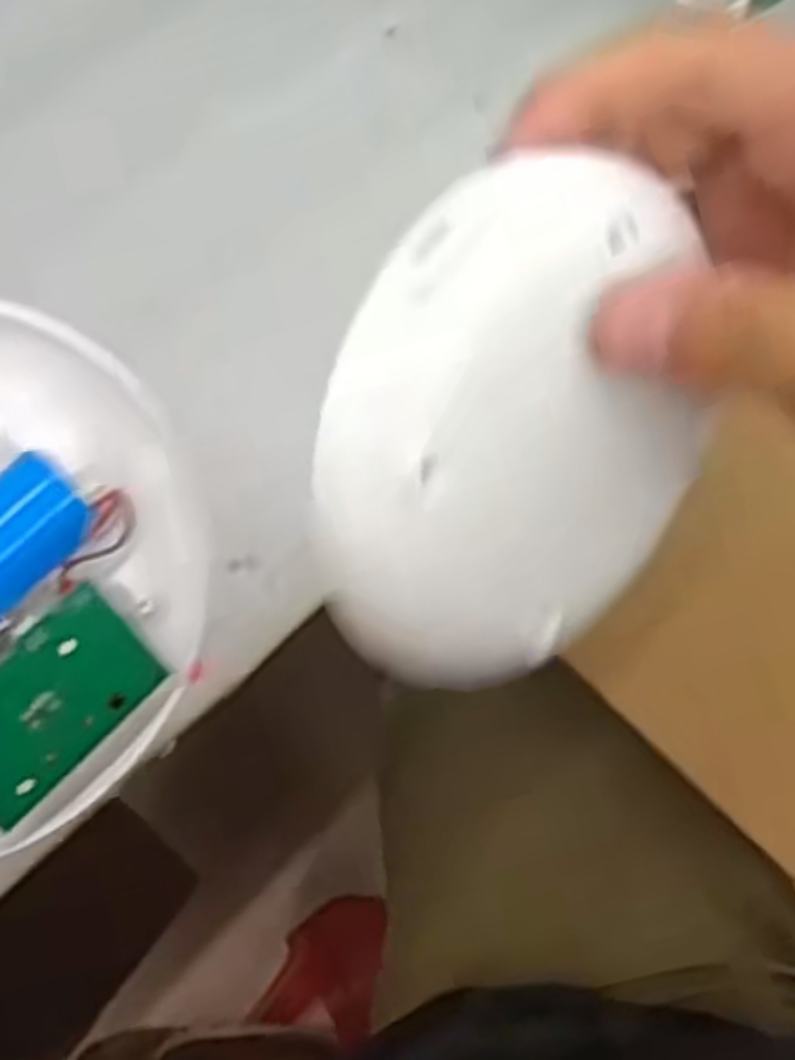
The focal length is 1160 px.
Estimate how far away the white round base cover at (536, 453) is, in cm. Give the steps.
Edge pixels: (646, 165), (393, 675)
Real size ~ 11.1 cm
Size in the image = sqrt((646 - 393)**2 + (675 - 165)**2) = 569 px
Depth = focal length * real size / size in the image = 1160 * 11.1 / 569 = 22.6 cm
